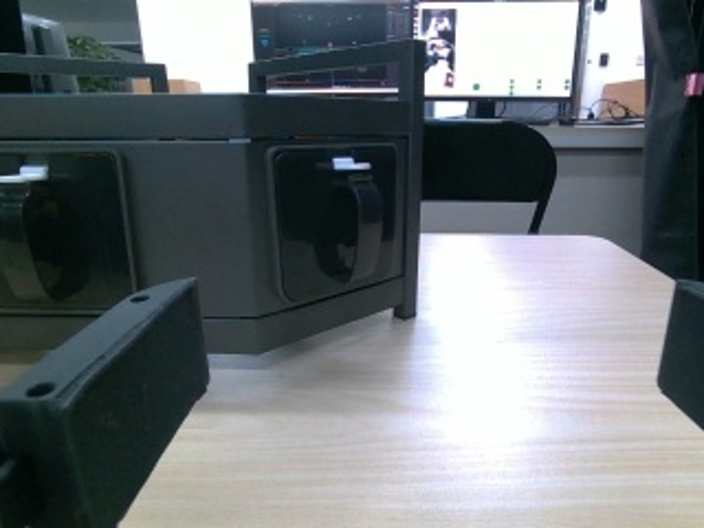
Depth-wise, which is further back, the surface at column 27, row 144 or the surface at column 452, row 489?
The surface at column 27, row 144.
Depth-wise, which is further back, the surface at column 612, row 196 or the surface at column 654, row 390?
The surface at column 612, row 196.
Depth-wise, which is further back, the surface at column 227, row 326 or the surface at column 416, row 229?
The surface at column 416, row 229.
